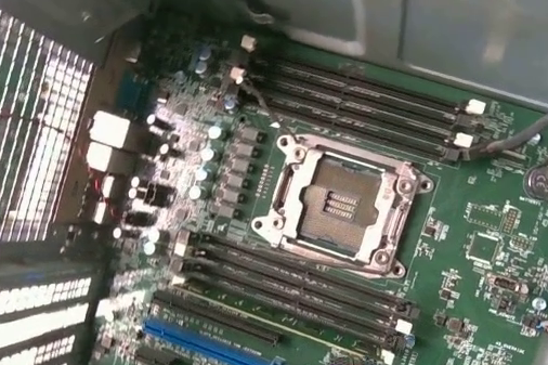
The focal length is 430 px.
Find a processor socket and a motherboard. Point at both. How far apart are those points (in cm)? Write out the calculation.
Processor socket: pixel (343, 196), depth ≈ 27.0 cm
Motherboard: pixel (304, 216), depth ≈ 27.3 cm
Gap across the image ≈ 2.8 cm
Depth gap = 27.3 − 27.0 = 0.3 cm
Total distance = √(gap across the image² + depth gap²) = √(2.8² + 0.3²) = 2.8 cm
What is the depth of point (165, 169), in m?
0.289
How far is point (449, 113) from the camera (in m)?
0.260
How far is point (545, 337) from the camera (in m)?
0.273
